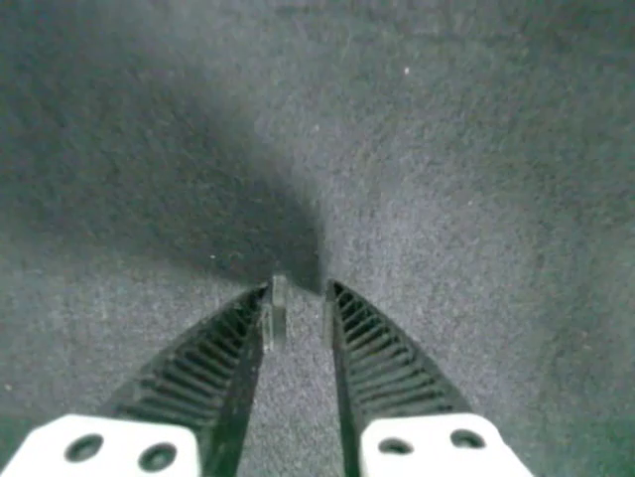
Comparing the spot at pixel 273,423 with the spot at pixel 404,203, the nearer to the camera is the spot at pixel 404,203.
The spot at pixel 182,291 appears at a camera distance of 12.8 cm.
From where the picture was taken, the black tabletop at 466,148 is about 11.4 cm away.
Relative to the camera, the spot at pixel 148,221 sits at a depth of 12.2 cm.
Seen from the camera, the spot at pixel 602,289 lies at a depth of 12.4 cm.
The depth of the spot at pixel 106,231 is 12.3 cm.
The spot at pixel 26,163 sits 11.8 cm from the camera.
The black tabletop at 466,148 and the spot at pixel 404,203 sit about 2.0 cm from each other.
